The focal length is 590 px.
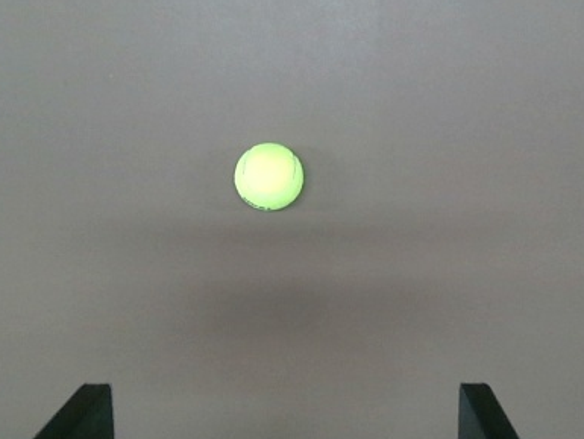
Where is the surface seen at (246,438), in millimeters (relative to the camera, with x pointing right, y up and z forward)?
(-49, -240, 672)

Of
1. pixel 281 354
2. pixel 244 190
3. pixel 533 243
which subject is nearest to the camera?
pixel 244 190

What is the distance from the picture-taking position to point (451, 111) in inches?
23.04

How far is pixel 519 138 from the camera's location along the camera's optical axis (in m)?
0.588

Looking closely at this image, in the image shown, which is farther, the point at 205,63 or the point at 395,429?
the point at 395,429

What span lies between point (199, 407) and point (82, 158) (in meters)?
0.296

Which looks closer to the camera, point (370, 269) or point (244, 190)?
point (244, 190)

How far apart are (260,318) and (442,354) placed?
201 millimetres

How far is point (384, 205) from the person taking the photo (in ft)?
1.999

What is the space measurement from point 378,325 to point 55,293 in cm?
34.6

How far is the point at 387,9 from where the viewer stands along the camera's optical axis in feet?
1.859

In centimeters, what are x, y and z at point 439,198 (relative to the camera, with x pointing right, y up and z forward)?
(15.3, 2.2, 60.5)

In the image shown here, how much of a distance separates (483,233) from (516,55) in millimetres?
186

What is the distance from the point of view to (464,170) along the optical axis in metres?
0.598

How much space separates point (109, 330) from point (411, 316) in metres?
0.324

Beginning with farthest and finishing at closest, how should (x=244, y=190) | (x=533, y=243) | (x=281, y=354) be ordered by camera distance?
(x=281, y=354), (x=533, y=243), (x=244, y=190)

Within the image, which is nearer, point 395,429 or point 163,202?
point 163,202

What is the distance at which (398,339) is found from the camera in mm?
640

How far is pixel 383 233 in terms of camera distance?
616 millimetres

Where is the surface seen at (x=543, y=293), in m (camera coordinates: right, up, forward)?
(0.270, -0.079, 0.622)

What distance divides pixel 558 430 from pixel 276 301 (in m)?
0.346

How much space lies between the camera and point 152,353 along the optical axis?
65.6 cm

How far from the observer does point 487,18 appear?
56.4 cm
